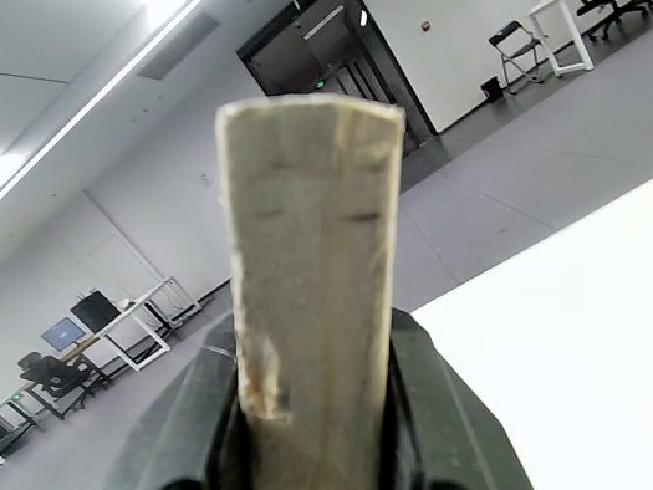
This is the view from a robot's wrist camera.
Input: Report the depth value at the spot at pixel (207, 424).
Output: I'd estimate 4.8 cm.
Input: Find the depth of the spot at pixel (384, 167).
Output: 5.4 cm or so.
Input: The spot at pixel (399, 435) — depth?
Output: Roughly 5.0 cm from the viewpoint.
Input: I'm wondering how far the spot at pixel (352, 327) is from the spot at pixel (231, 358).
Output: Approximately 2.1 cm.
Input: Give me the range from the camera to the spot at pixel (414, 399).
Output: The camera is 5.1 cm from the spot at pixel (414, 399).
Input: How much distance separates the camera from the spot at pixel (527, 266)?
Output: Maybe 41.2 cm.
Input: please estimate depth for the spot at pixel (231, 358)
Output: Estimated at 5.9 cm.
Input: If I'm looking through this camera, how far away is the spot at pixel (352, 327)?
Output: 5.3 cm or so.
